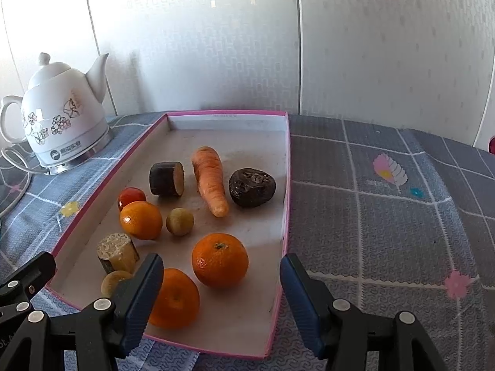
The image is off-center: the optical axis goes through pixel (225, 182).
1. Where would the carrot be in the camera's coordinate system (x right, y up, z forward)? Give x, y, z in centimetres.
-1.6, 3.1, 24.3
